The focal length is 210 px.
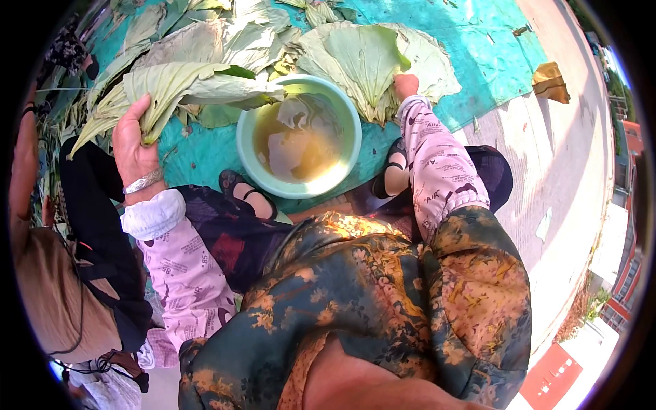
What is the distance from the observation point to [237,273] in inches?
12.79

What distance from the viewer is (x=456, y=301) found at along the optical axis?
0.129m

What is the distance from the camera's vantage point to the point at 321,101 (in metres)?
0.567

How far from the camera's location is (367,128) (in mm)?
664

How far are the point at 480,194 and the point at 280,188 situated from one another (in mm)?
510

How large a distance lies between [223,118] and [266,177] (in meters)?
0.252

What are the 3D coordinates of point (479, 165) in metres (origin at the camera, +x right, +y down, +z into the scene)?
(0.244, -0.062, 0.272)

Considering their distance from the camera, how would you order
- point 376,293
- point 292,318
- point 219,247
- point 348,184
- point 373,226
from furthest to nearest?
point 348,184, point 373,226, point 219,247, point 292,318, point 376,293

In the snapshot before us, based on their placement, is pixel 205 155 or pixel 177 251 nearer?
pixel 177 251

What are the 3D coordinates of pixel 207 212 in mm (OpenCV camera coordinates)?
(-189, 13, 287)

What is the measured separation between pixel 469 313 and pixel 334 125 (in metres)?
0.589

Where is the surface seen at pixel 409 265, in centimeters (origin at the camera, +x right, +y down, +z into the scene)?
(8.3, 6.4, 19.9)

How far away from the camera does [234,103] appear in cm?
34.6

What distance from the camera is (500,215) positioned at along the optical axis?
80.1cm

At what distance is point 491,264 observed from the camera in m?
0.143

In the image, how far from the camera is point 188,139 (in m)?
0.585

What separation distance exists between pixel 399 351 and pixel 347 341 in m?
0.053

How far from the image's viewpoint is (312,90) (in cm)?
54.1

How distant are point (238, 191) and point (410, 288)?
1.841 feet

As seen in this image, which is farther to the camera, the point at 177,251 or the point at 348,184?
the point at 348,184

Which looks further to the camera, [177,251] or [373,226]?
[373,226]

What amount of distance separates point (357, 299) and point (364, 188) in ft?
1.695

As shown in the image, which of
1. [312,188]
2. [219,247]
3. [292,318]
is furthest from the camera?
[312,188]
